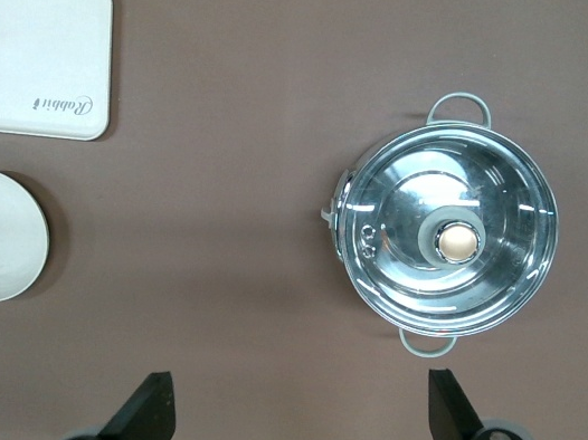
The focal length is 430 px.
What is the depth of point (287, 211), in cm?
62.1
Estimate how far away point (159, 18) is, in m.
0.59
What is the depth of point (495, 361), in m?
0.63
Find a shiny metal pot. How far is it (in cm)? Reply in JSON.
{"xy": [443, 219], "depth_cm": 44.0}
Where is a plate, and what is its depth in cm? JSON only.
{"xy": [8, 225], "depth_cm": 63.9}
